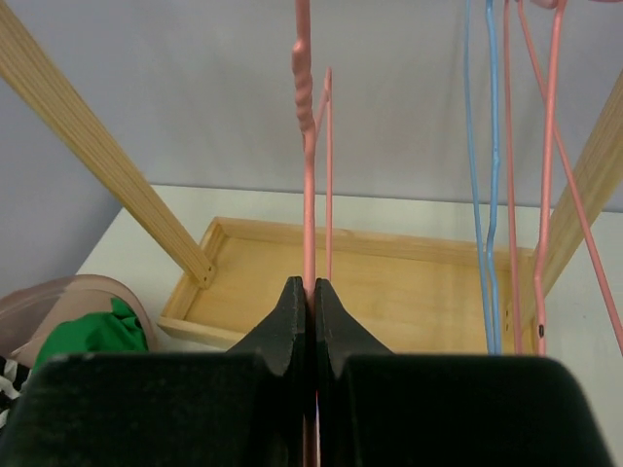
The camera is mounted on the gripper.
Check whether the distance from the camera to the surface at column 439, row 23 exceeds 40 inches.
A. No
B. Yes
A
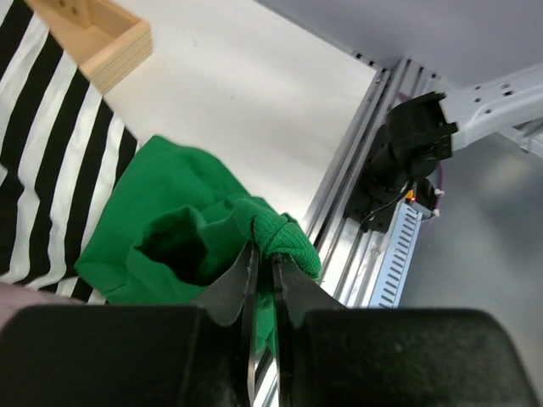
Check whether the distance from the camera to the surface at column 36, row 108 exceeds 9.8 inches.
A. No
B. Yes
B
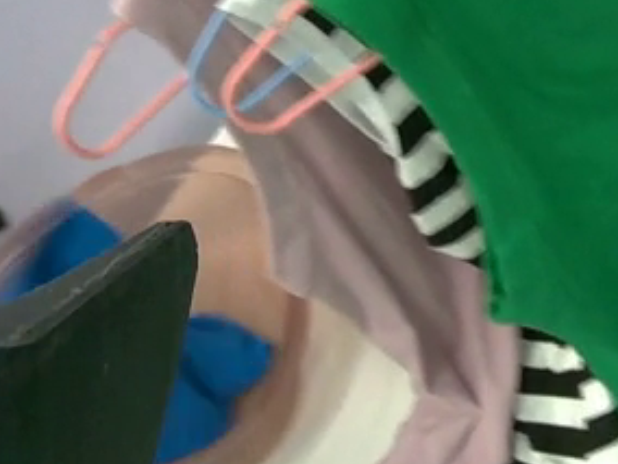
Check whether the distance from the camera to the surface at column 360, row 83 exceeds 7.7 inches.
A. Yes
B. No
A
